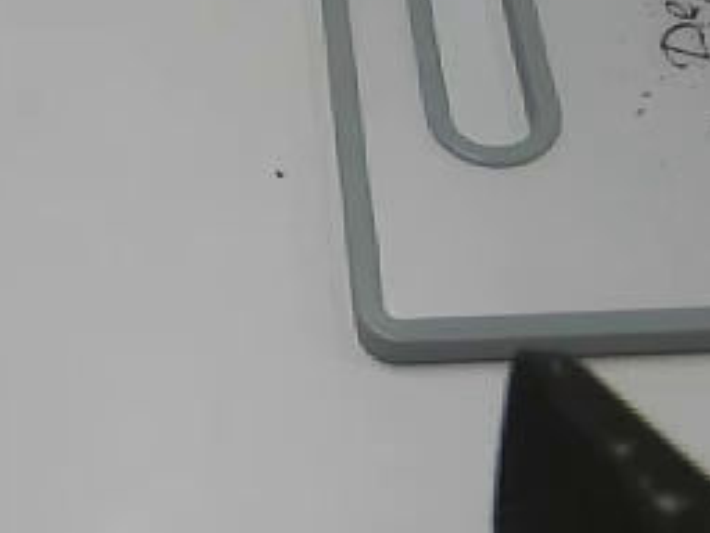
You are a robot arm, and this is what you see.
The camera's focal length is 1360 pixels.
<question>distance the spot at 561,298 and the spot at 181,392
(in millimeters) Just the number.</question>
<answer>106</answer>
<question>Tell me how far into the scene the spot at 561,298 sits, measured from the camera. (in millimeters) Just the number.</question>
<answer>384</answer>
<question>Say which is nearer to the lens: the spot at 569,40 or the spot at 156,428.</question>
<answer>spot at 156,428</answer>
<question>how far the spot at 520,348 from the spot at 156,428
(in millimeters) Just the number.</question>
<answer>100</answer>
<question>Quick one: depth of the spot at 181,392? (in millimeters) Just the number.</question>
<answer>372</answer>
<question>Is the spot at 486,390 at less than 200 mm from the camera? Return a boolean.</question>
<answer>False</answer>
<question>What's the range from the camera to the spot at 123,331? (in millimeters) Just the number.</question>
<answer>381</answer>
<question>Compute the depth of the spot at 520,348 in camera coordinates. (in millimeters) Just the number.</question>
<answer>380</answer>
